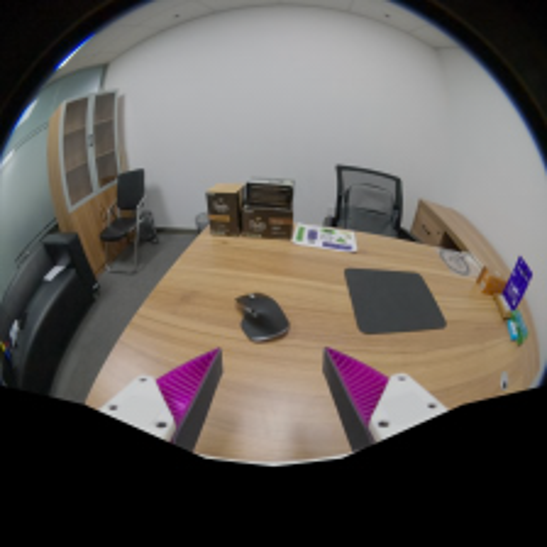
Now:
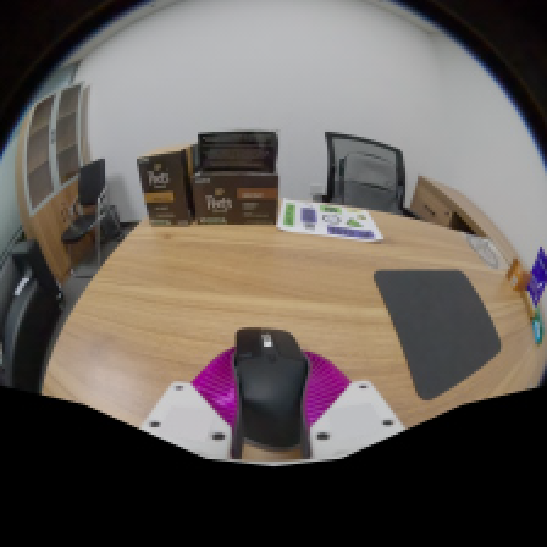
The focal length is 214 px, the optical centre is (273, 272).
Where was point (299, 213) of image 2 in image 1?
[306, 233]
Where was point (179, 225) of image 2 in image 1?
[231, 236]
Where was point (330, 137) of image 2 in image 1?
[340, 170]
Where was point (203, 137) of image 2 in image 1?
[250, 185]
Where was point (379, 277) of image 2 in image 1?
[347, 271]
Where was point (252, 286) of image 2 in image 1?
[275, 271]
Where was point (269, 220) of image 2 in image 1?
[287, 237]
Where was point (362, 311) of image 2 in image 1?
[332, 286]
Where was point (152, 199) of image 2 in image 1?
[214, 218]
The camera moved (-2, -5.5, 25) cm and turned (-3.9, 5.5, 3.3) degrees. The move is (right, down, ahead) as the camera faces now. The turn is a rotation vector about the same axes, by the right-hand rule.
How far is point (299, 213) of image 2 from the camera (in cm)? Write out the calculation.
Match in image 1: (306, 233)
Lens distortion: small
With the camera's turn undone = (306, 233) rotated by (3.9, -5.5, -3.3) degrees = (283, 217)
Parallax in x = 283 - 299 = -16 px
Pixels from centre = 283 - 273 = 10 px
Depth = (focal length * move right - pixels from centre * move ahead) / parallax = (214 * (-2) - 10 * 25) / (-16) = (-428 - 250) / (-16) = -678 / (-16) = 42.4 cm
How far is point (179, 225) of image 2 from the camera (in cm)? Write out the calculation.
Match in image 1: (231, 236)
Lens distortion: too large to triangulate
Depth ~ 37.5 cm
